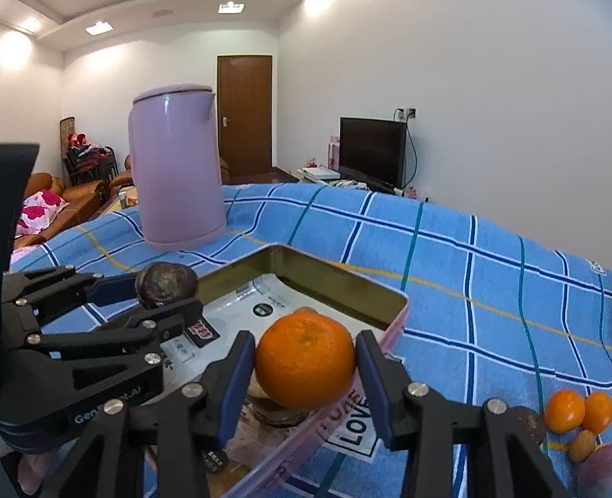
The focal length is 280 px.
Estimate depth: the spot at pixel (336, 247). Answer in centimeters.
34.8 cm

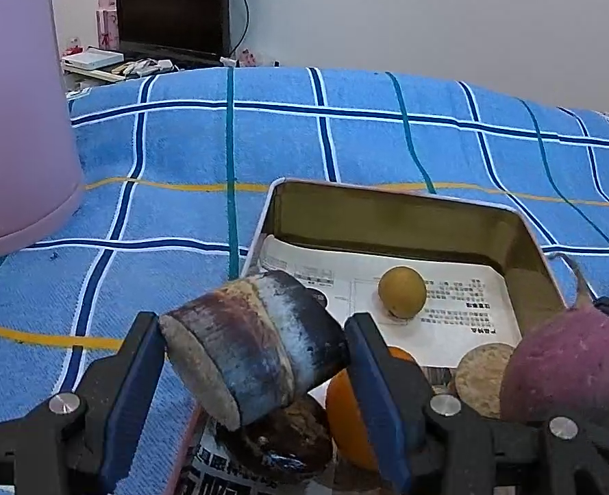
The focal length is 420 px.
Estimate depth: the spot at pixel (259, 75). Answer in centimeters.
35.8 cm

